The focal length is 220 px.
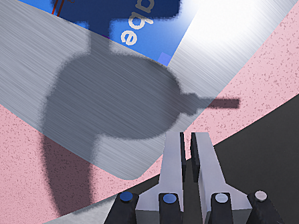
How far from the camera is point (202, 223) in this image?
1.372 ft

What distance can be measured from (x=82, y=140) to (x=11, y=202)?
0.188 metres

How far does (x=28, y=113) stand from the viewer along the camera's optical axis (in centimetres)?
17.2

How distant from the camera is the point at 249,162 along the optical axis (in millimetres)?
495

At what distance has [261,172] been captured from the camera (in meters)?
0.448

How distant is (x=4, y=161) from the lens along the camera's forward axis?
20.9 cm

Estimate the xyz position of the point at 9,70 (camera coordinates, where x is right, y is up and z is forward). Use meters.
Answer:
(-0.114, 0.032, 0.153)

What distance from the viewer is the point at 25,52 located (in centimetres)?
14.5

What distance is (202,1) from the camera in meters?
0.110

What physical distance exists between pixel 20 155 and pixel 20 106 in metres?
0.062

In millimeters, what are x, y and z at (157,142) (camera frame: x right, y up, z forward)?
(6, -24, 174)

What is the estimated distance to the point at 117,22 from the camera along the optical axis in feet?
0.395

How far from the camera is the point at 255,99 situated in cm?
15.0

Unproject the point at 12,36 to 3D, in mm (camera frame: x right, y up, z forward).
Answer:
(-104, 55, 139)

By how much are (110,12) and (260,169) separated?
47.9 centimetres
